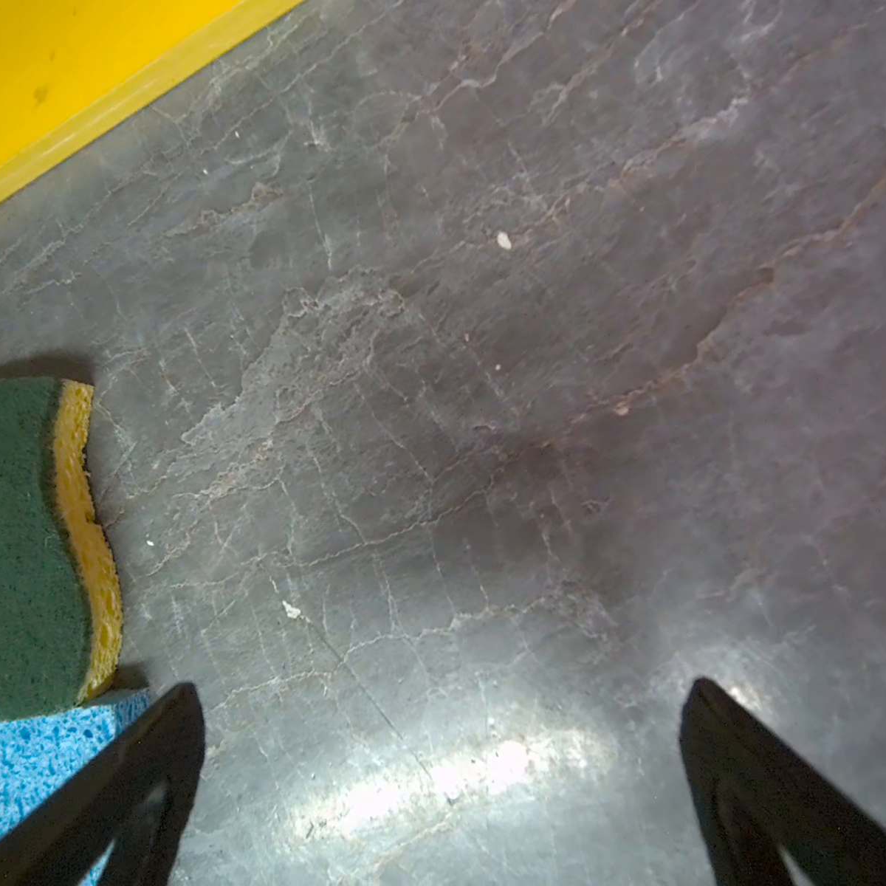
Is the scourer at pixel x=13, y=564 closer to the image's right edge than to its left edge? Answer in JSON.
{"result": "no"}
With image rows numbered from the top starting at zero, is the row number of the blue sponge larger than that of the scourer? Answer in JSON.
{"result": "yes"}
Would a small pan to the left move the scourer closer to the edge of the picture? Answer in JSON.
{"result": "no"}
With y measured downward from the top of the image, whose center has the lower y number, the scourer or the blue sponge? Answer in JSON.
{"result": "the scourer"}
